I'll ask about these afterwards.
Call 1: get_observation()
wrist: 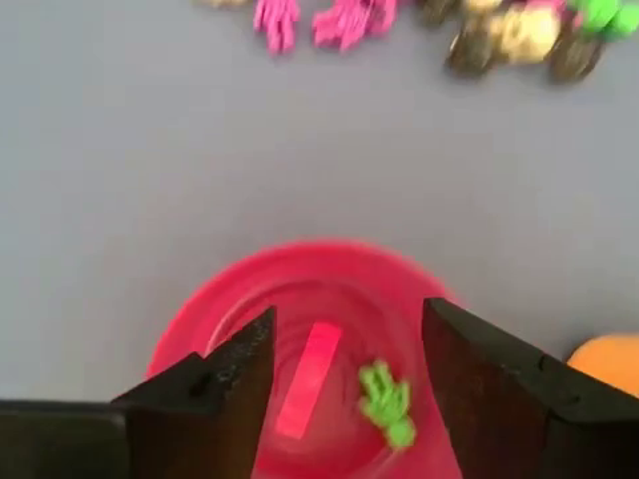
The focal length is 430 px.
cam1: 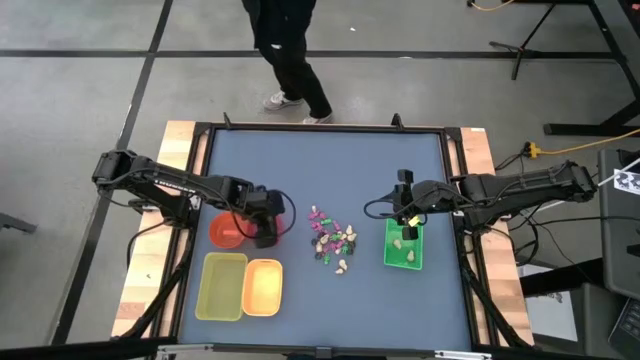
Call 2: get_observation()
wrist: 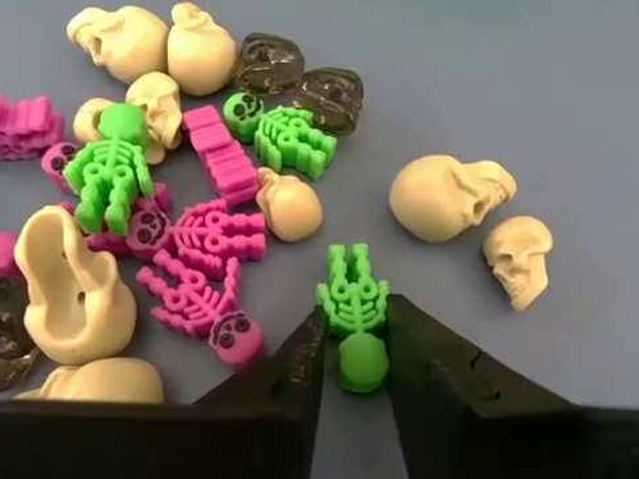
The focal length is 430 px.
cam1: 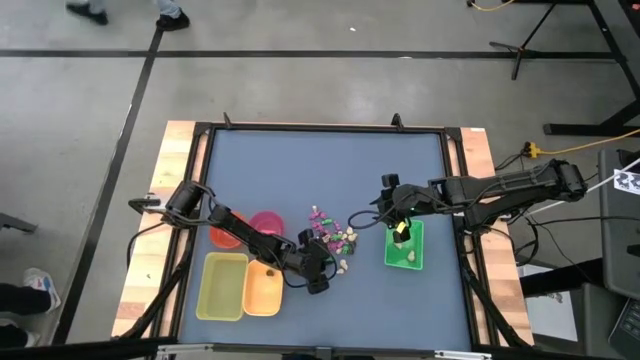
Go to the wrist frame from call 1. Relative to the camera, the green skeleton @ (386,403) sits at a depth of seven inches.
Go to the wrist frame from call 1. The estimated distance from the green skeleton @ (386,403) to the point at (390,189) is four inches.
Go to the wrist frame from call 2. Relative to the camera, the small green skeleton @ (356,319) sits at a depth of four inches.
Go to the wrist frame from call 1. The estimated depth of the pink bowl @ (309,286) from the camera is seven inches.
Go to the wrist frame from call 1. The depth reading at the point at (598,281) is eight inches.
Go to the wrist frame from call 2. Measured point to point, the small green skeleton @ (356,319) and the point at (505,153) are three inches apart.
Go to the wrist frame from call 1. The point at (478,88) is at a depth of eight inches.
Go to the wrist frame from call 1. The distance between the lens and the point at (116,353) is seven inches.
